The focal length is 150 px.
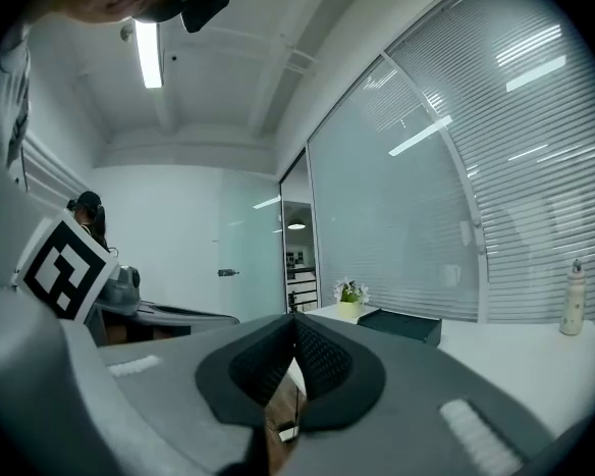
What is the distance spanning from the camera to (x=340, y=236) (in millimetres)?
1152

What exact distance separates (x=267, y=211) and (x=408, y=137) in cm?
196.1

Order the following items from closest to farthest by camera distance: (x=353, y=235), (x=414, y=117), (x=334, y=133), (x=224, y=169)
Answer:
(x=414, y=117), (x=353, y=235), (x=334, y=133), (x=224, y=169)

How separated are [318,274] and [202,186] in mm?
1932

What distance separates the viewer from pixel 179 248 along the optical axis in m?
1.66

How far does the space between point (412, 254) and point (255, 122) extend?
2.96 metres

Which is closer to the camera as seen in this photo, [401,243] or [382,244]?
[401,243]

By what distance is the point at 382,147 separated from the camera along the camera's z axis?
2.582 feet

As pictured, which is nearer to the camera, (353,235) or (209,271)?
(353,235)

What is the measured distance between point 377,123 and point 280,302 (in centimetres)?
230.2

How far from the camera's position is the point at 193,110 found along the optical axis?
185.1 centimetres

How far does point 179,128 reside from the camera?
6.600 ft

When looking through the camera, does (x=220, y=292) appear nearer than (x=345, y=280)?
No

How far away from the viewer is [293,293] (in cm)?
241.5

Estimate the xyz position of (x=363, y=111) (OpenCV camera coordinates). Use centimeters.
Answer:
(47.8, -91.3, 88.0)

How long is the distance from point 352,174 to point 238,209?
1591mm

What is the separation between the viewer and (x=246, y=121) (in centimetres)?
240.5

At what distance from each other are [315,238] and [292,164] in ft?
3.90

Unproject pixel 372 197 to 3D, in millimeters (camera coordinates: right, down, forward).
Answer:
(464, -252, 885)

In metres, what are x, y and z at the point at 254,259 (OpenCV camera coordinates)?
(-0.589, 0.293, 2.042)

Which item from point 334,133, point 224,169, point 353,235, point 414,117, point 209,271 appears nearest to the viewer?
point 414,117

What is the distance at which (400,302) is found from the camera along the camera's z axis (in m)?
0.69

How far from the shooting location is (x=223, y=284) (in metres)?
1.79
